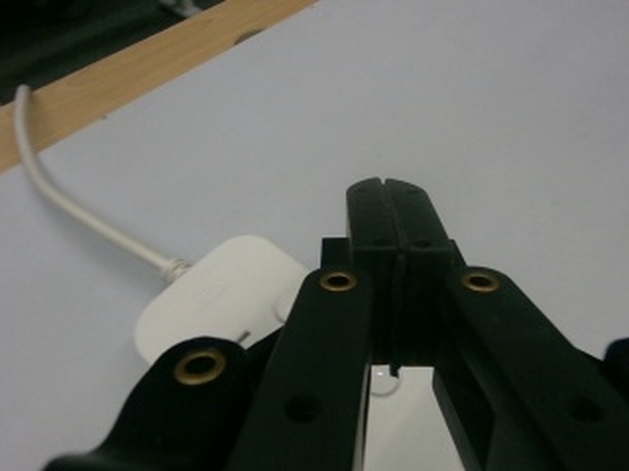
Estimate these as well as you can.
I'd like the distance from the camera to pixel [81, 124]. (in millimeters) Tell me briefly. It's roughly 323 millimetres from the lens.
Is pixel [103, 146] or pixel [130, 87] the nearer one? Tell me briefly. That's pixel [103, 146].
Work out whether pixel [266, 79] or pixel [195, 207] is the more distant one. Tell me briefly. The more distant is pixel [266, 79].
Estimate the camera's range to pixel [604, 104]. (in millimeters) Tell me briefly. 283 millimetres or so.
